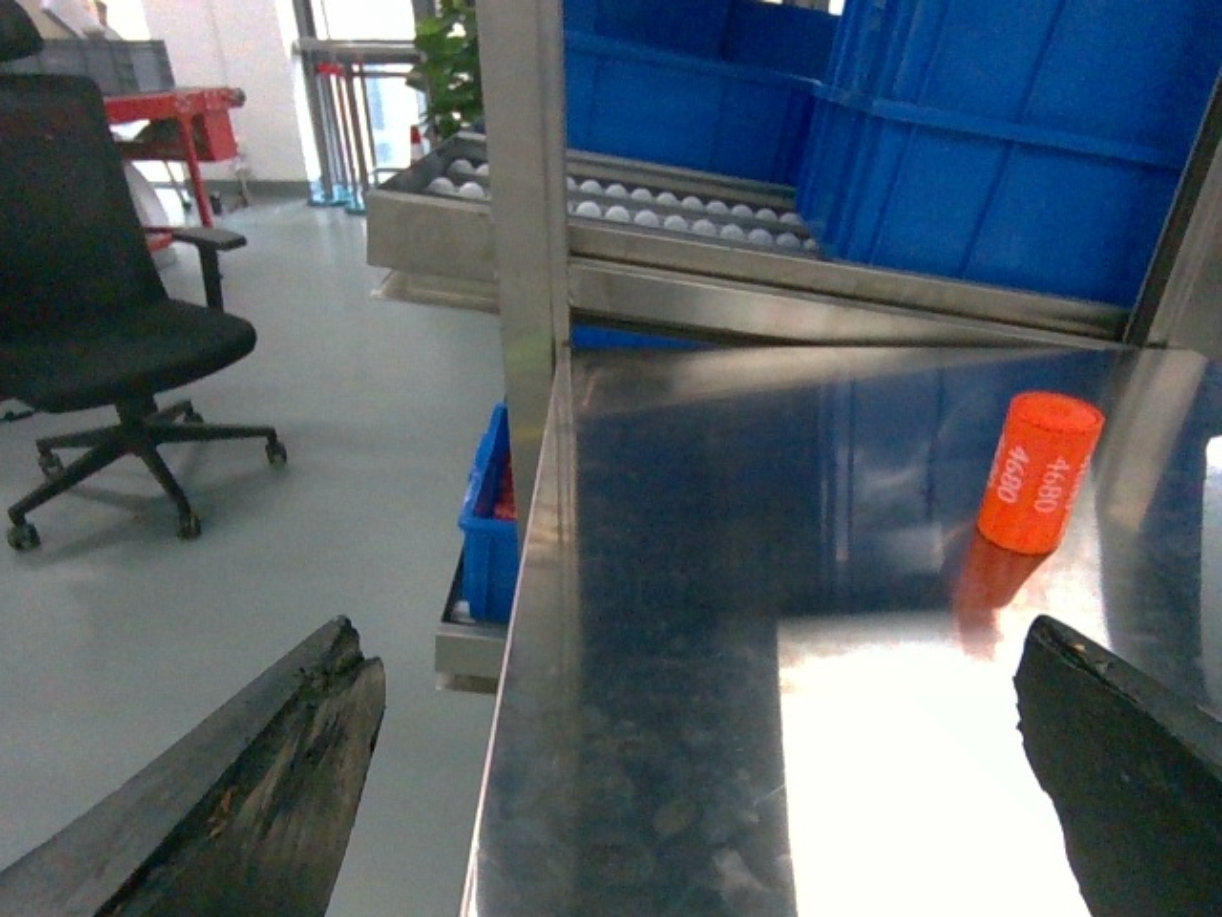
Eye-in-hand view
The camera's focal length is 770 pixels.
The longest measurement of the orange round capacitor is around 3.5 inches.
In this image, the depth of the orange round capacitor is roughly 15.9 inches.
